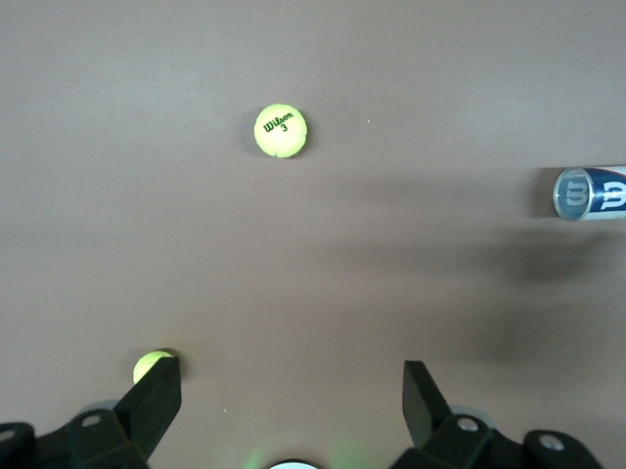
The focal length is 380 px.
Can you tell how far the point at 486,287 is from the camera?
Answer:
0.603 m
Is it the case that the point at 145,383 is closer to the camera than the point at 75,35? True or false?
Answer:
True
Could you estimate how far the point at 475,379 is from the camera?
Answer:
0.645 m
Which is closer to the camera if you compare the point at 524,63 and the point at 249,388?
Answer:
The point at 524,63
how far away is the point at 168,274 from the camera in this shot
Answer:
0.584 m
Calculate the distance from the point at 249,388 to the point at 145,383.
Answer:
0.552 m
